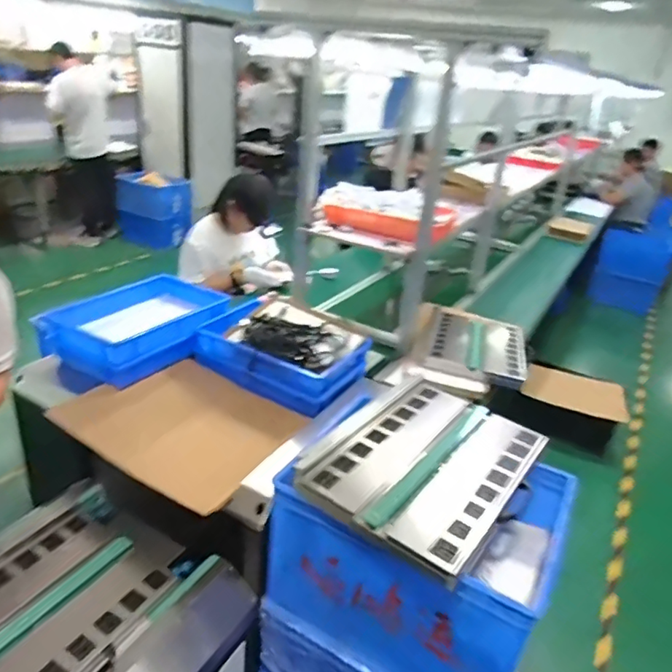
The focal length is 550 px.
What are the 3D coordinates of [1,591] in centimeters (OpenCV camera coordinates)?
(-67.6, 51.6, 110.6)

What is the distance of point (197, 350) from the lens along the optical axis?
1539 millimetres

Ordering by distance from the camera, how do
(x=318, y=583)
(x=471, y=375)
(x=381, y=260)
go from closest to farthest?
(x=318, y=583)
(x=471, y=375)
(x=381, y=260)

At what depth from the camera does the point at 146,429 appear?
133.7 centimetres

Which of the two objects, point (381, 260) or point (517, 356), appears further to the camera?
point (381, 260)

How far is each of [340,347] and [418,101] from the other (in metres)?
1.380

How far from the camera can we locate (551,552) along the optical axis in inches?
42.06

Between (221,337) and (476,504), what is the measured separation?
0.807m

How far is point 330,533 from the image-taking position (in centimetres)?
102.7

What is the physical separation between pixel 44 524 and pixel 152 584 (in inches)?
11.48

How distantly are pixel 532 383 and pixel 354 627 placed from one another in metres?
1.867

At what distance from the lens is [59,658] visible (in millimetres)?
981

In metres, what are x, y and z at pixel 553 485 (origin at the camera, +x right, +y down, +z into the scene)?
(0.478, 0.329, 1.204)

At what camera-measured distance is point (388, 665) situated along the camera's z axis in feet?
3.603

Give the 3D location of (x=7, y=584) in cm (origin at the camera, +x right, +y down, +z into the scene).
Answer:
(-67.0, 50.6, 111.7)

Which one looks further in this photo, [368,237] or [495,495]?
[368,237]

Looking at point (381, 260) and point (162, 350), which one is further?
point (381, 260)

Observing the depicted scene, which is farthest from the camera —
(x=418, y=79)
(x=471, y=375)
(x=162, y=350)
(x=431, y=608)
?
(x=418, y=79)

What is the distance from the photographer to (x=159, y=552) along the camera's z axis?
1232 millimetres

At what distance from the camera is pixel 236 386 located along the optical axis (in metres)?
1.478

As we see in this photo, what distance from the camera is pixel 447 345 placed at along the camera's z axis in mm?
1965

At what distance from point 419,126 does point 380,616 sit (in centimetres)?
202.5

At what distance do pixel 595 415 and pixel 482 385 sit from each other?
1.315 m
